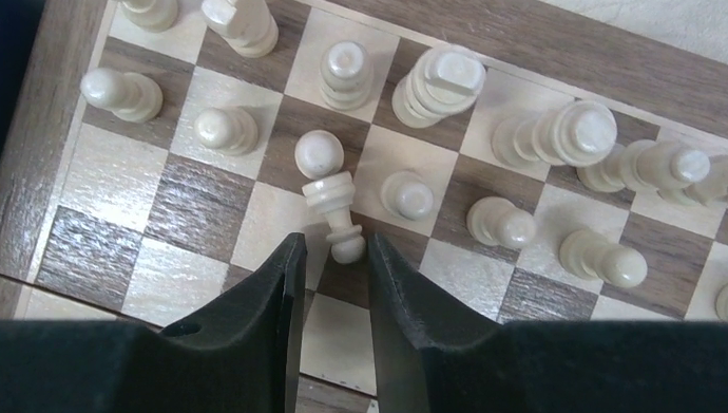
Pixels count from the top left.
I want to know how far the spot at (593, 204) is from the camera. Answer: Approximately 0.157 metres.
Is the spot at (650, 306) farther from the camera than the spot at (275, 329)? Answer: Yes.
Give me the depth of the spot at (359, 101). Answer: Approximately 0.143 metres.
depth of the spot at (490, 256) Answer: Approximately 0.157 metres.
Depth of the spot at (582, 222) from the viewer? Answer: Approximately 0.158 metres.
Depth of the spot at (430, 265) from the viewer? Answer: Approximately 0.156 metres.
